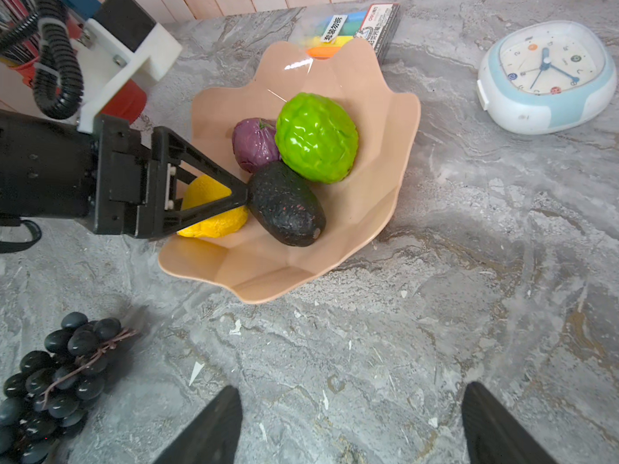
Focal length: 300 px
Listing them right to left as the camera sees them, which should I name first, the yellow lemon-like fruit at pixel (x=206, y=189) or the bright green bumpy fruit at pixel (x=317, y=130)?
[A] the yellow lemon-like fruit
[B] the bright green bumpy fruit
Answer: [B] the bright green bumpy fruit
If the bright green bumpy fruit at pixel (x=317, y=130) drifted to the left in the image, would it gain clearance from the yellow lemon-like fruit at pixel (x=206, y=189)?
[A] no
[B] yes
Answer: [A] no
